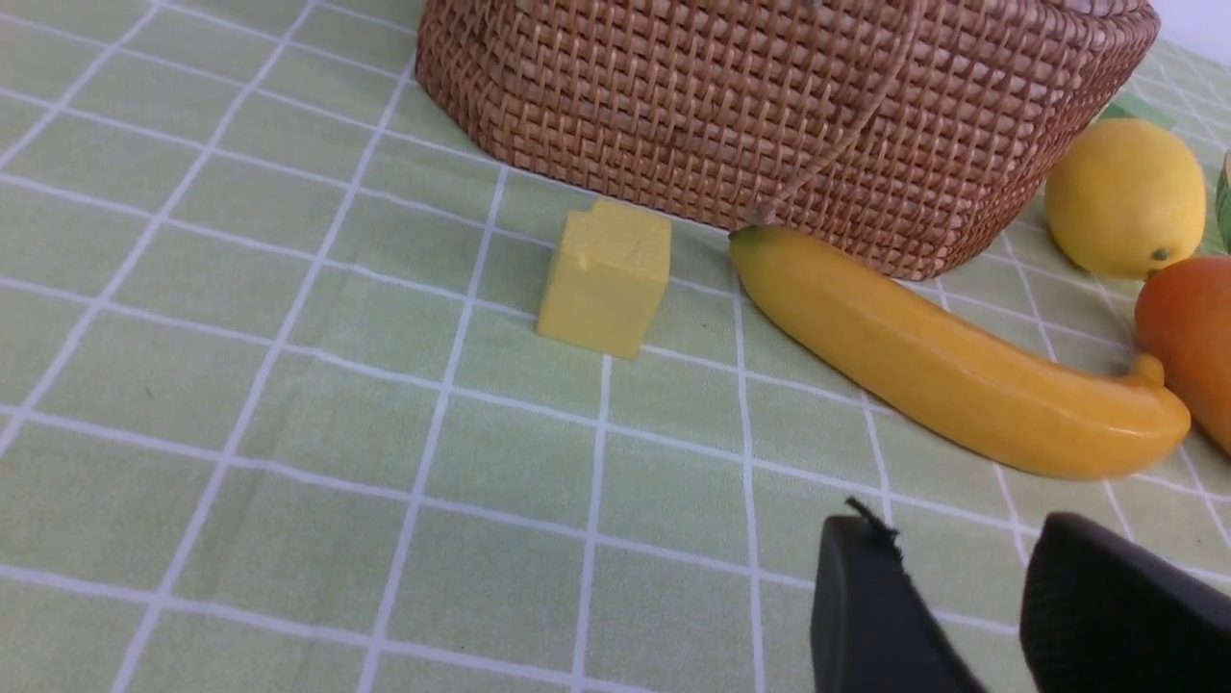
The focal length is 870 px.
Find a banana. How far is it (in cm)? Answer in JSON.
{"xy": [947, 366], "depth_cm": 28.5}
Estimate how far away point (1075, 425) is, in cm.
28.9
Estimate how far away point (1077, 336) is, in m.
0.377
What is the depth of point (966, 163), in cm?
31.6
